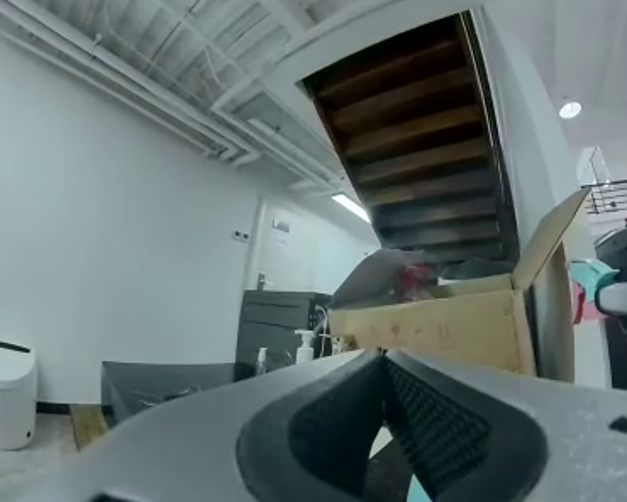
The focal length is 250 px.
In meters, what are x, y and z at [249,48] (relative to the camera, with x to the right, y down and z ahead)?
(-0.564, -1.518, 1.654)

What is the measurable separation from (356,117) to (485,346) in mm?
1861

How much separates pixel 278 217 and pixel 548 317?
2971mm

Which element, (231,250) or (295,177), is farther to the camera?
(295,177)

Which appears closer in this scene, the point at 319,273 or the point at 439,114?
the point at 439,114

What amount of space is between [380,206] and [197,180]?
5.985 ft

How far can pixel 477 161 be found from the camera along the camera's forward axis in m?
1.621

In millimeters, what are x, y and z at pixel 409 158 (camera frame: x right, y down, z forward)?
(765, -761, 1897)

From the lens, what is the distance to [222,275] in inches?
106.03

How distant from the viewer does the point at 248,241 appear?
293.5 centimetres

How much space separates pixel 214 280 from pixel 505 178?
9.631 ft

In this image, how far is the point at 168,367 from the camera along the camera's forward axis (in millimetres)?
737

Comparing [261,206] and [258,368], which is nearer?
[258,368]

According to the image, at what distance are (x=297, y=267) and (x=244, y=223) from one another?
3.132ft

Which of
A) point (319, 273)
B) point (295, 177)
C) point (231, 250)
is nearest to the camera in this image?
point (231, 250)

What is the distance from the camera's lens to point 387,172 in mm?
2023

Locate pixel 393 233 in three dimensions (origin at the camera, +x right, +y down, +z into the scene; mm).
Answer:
(812, -177, 2501)

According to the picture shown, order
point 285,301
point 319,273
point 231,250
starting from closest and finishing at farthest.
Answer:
point 285,301
point 231,250
point 319,273

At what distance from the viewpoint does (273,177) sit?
3.223 meters

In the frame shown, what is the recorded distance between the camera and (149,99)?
5.853 ft

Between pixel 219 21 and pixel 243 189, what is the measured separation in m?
1.722

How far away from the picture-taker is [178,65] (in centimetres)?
184.4

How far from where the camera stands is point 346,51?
53.44 inches
